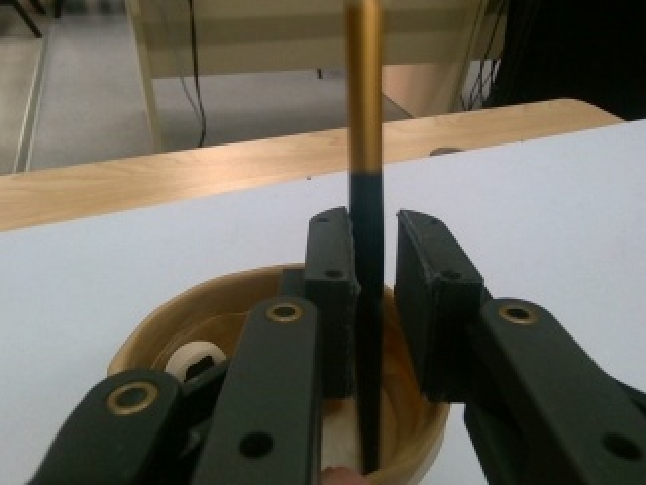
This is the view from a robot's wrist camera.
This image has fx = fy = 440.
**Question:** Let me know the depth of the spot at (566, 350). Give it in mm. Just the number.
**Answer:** 64

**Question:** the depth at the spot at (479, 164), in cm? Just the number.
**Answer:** 33.7

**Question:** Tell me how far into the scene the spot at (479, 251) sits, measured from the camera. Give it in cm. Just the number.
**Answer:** 25.7

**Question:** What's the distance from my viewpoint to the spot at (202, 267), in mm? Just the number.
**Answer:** 229

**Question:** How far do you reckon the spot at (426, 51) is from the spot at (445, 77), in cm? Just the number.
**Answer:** 15.7

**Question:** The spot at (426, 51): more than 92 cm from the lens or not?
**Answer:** Yes.

